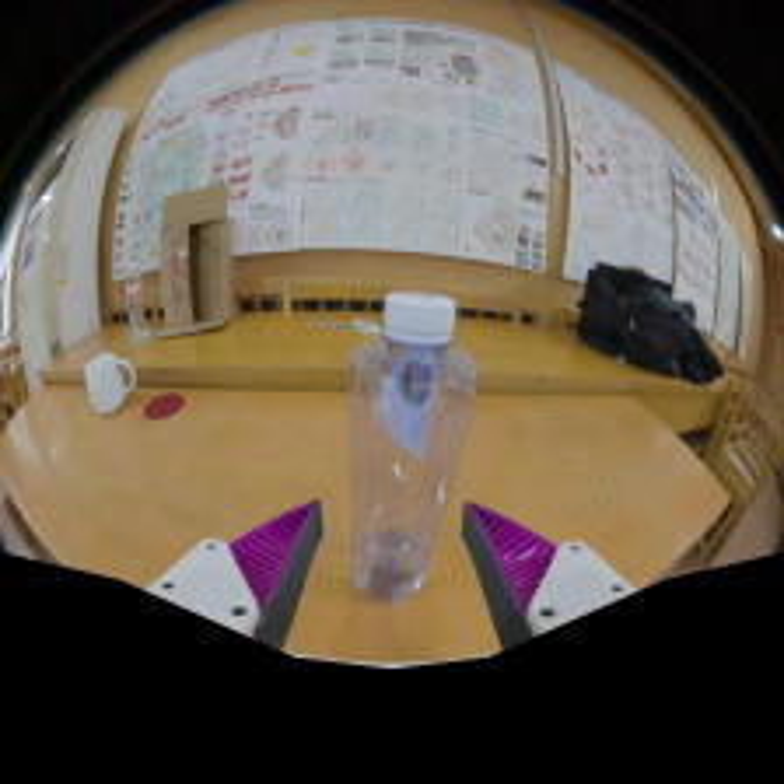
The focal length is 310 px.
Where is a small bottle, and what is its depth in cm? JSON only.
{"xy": [411, 393], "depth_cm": 12.7}
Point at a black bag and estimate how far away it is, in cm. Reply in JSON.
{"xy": [631, 313], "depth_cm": 64.4}
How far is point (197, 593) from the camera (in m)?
0.06
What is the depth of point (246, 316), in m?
0.84
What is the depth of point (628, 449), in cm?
41.2
